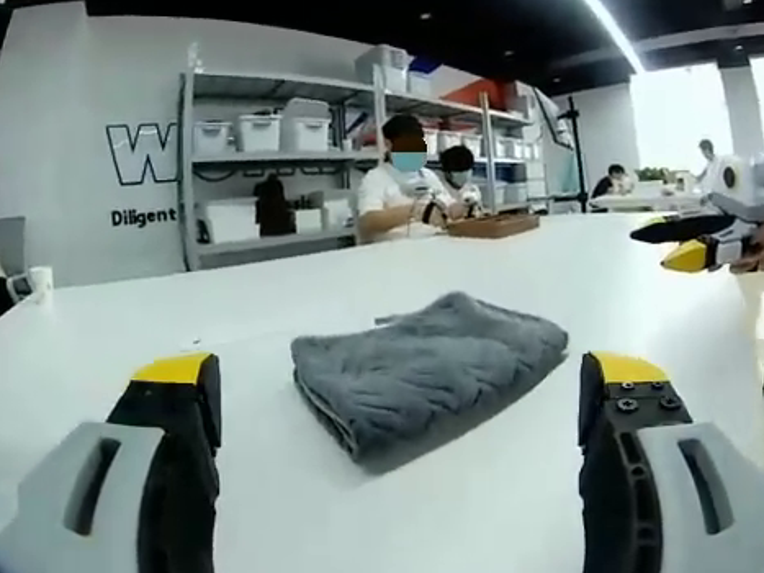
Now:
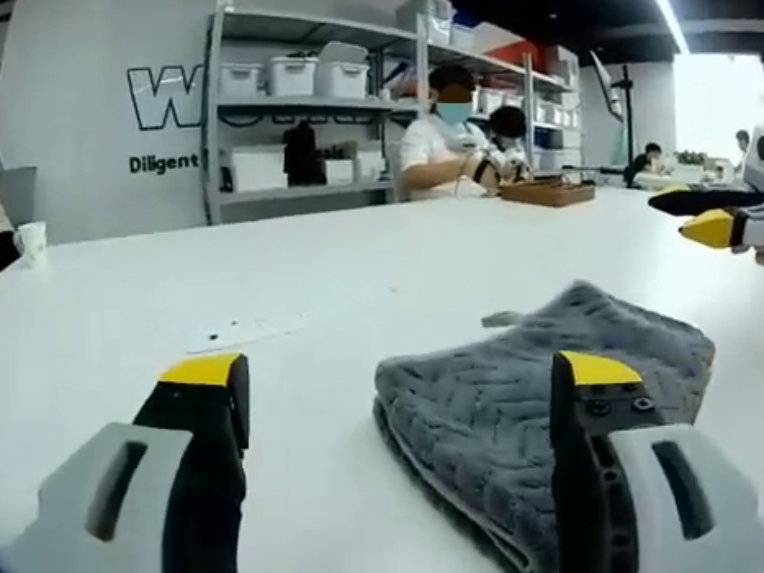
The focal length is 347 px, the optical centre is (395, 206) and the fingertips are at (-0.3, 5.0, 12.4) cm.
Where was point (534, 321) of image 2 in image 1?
[410, 318]
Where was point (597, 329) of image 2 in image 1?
[458, 322]
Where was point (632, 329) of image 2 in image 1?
[486, 322]
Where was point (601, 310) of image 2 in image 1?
[465, 309]
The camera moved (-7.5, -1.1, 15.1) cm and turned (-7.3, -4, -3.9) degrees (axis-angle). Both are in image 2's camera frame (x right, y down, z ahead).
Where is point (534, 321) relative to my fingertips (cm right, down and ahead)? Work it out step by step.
In image 1: (410, 318)
Lens distortion: too large to triangulate
Depth ≈ 26.1 cm
Right of the camera ≈ 11.6 cm
Down from the camera ≈ 9.6 cm
Offset = (right, down, depth) - fingertips = (11.6, 9.6, 26.1) - (-0.3, 5.0, 12.4) = (11.9, 4.6, 13.7) cm
Would closing now pinch that exact spot? no
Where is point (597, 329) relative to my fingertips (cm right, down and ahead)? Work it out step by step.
In image 1: (458, 322)
Lens distortion: too large to triangulate
Depth ≈ 23.8 cm
Right of the camera ≈ 16.8 cm
Down from the camera ≈ 10.2 cm
Offset = (right, down, depth) - fingertips = (16.8, 10.2, 23.8) - (-0.3, 5.0, 12.4) = (17.1, 5.2, 11.4) cm
Would closing now pinch that exact spot? no
